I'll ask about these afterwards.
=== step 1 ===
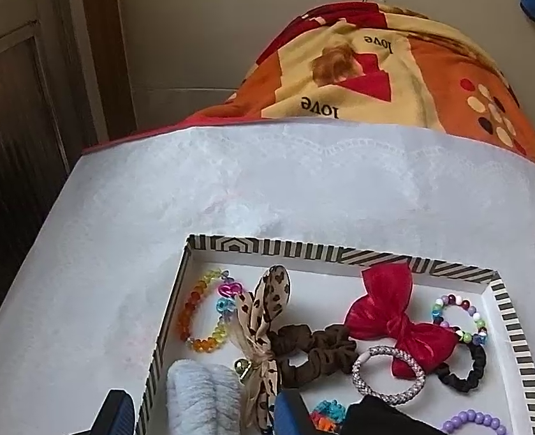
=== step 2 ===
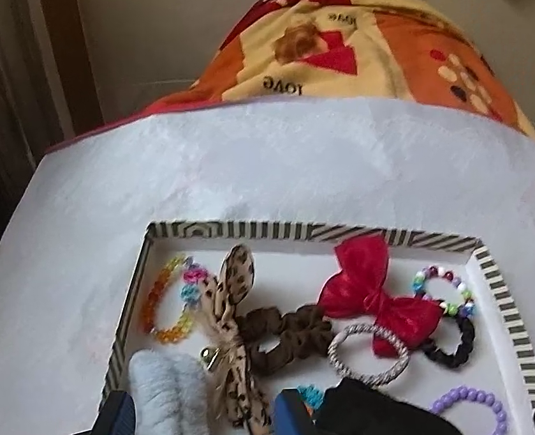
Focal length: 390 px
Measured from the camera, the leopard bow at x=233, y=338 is 27.0 cm away.
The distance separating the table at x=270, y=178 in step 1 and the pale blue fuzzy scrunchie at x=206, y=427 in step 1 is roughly 28.9 cm.
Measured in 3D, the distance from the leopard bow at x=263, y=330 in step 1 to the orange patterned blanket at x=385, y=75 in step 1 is 43.0 cm.
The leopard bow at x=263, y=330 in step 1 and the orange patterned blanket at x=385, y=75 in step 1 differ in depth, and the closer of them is the leopard bow.
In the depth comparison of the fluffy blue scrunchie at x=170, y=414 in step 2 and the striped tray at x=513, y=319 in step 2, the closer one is the fluffy blue scrunchie.
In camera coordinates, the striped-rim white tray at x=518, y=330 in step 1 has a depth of 31.1 cm.
